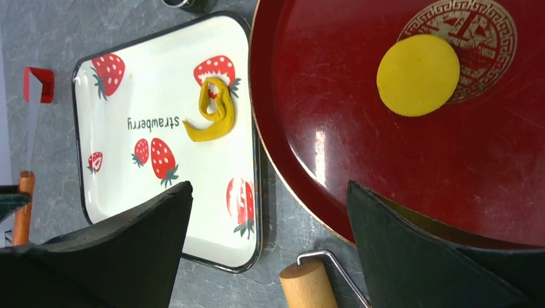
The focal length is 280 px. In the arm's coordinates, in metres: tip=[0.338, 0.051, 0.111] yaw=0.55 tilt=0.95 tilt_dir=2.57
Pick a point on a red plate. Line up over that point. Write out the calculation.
Red plate: at (360, 147)
Where the gripper would land: (332, 168)
Gap right in the picture ~ 0.023 m
Gap up in the picture ~ 0.018 m
Picture right, in the arm's axes = (cos(yaw), sin(yaw)) = (cos(0.55), sin(0.55)) = (0.853, 0.523)
Picture up, in the arm's axes = (-sin(yaw), cos(yaw)) = (-0.523, 0.853)
Move = gap right * picture right + gap up * picture up = 0.023 * (0.853, 0.523) + 0.018 * (-0.523, 0.853) = (0.010, 0.027) m
Target = tip + move = (0.338, 0.051) + (0.010, 0.027) = (0.348, 0.078) m
Length of the move = sqrt(0.010**2 + 0.027**2) = 0.029 m
Lined up to begin with (within 0.02 m)? 0.029 >= 0.02, so no
